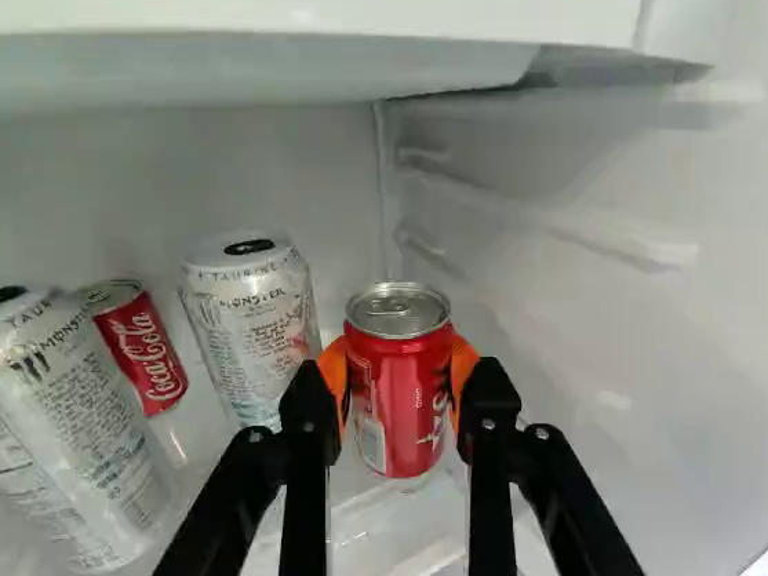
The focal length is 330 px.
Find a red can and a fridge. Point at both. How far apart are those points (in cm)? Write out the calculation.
Red can: pixel (396, 327), depth ≈ 15.4 cm
Fridge: pixel (571, 144), depth ≈ 17.1 cm
Offset in the image plane ≈ 13.1 cm
Depth offset = 17.1 - 15.4 = 1.7 cm
Total distance = √(offset in the image plane² + depth offset²) = √(13.1² + 1.7²) = 13.2 cm
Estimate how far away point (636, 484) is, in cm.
17.9
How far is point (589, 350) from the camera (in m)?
0.189
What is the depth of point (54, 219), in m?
0.241
